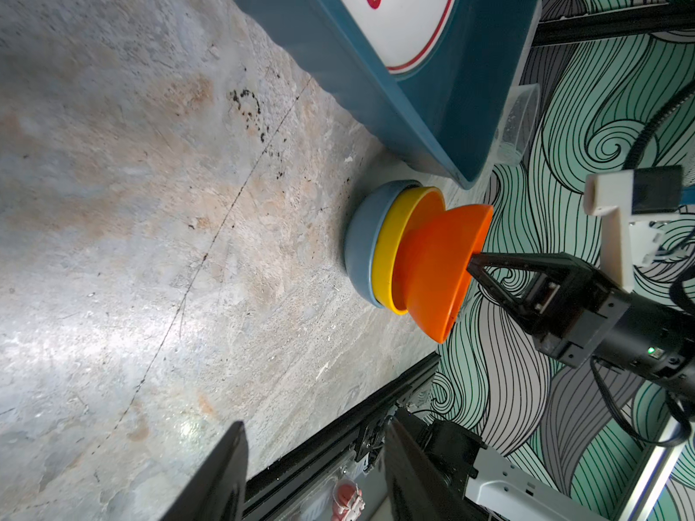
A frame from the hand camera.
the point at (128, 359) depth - 0.144 m
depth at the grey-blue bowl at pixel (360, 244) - 0.255 m
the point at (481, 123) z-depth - 0.335 m
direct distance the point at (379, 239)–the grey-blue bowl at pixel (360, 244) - 0.019 m
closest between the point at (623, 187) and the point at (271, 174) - the point at (271, 174)
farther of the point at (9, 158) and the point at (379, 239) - the point at (379, 239)
